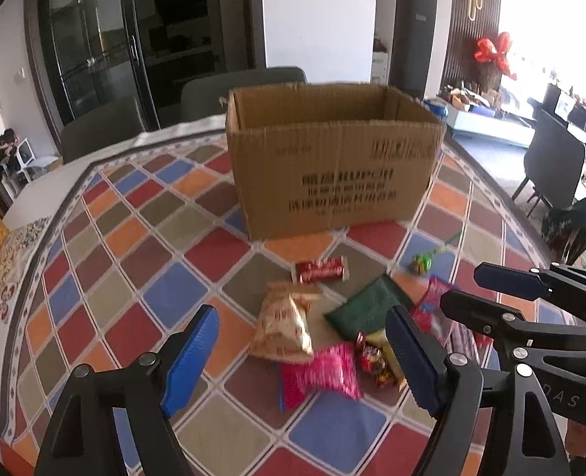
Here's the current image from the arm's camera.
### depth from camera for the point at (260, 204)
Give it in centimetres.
approximately 26.6 centimetres

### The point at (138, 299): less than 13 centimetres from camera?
no

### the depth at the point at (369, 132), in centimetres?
approximately 21.7 centimetres

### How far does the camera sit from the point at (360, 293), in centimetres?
approximately 25.3 centimetres

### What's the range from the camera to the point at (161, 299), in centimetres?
approximately 26.5 centimetres

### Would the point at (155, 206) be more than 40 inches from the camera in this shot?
no

